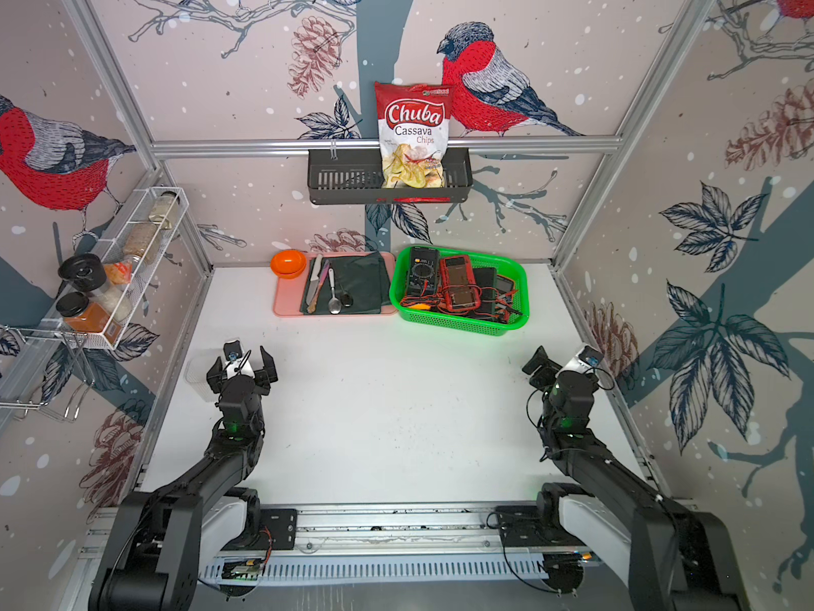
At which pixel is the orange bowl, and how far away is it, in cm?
(286, 264), 117.9 cm
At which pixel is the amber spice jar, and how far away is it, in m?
(79, 314), 0.604 m
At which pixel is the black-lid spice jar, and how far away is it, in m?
(85, 272), 0.627 m
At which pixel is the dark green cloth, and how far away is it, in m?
(363, 276), 1.183 m
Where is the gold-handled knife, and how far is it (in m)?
(314, 284), 1.170 m
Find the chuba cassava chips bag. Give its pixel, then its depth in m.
(412, 120), 0.829 m
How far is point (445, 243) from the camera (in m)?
1.240
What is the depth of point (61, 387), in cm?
69.9
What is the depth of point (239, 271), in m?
1.232
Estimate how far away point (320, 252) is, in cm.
124.4
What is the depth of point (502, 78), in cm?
85.8
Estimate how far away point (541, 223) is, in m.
1.199
